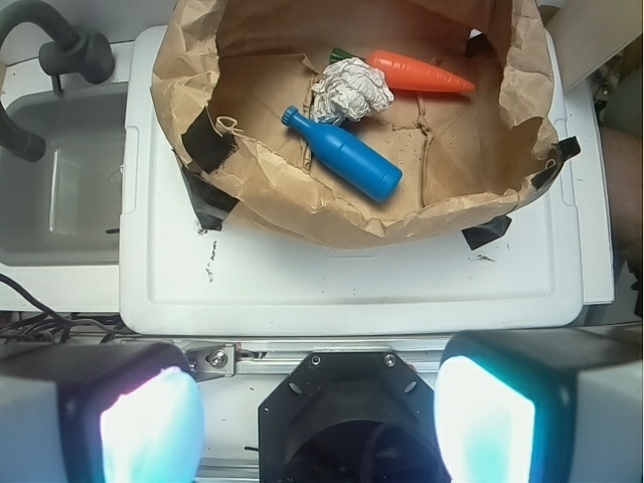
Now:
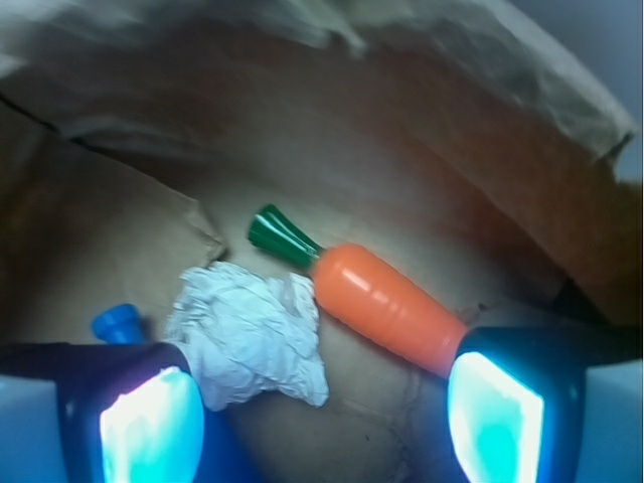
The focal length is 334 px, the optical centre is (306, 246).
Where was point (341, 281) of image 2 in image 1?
[379, 64]
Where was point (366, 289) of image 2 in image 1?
[390, 64]
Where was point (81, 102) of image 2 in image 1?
[237, 22]
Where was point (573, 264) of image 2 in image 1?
[457, 14]
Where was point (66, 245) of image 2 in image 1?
[236, 106]
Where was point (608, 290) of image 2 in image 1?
[469, 17]
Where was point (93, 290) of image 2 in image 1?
[261, 120]
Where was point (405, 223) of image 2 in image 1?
[393, 42]
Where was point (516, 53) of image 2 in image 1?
out of view
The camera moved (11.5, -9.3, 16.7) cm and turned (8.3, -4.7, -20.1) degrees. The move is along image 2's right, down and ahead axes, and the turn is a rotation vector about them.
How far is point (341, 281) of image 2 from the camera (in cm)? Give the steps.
Match in image 1: (379, 64)
Lens distortion: small
With the camera's turn undone = (379, 64) rotated by (-8.3, 4.7, 20.1) degrees = (451, 156)
Shift in y = 156 - 281 = -125 px
Pixels from centre = 156 - 246 = -90 px
Depth = (focal length * move down - pixels from centre * move ahead) / shift = (334 * (-9.3) - (-90) * 16.7) / (-125) = (-3106.2 - (-1503)) / (-125) = -1603.2 / (-125) = 12.8 cm
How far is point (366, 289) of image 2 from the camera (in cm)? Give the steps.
Match in image 1: (390, 64)
Lens distortion: small
With the camera's turn undone = (390, 64) rotated by (-8.3, 4.7, 20.1) degrees = (462, 160)
Shift in y = 160 - 289 = -129 px
Pixels from centre = 160 - 246 = -86 px
Depth = (focal length * move down - pixels from centre * move ahead) / shift = (334 * (-9.3) - (-86) * 16.7) / (-129) = (-3106.2 - (-1436.2)) / (-129) = -1670 / (-129) = 12.9 cm
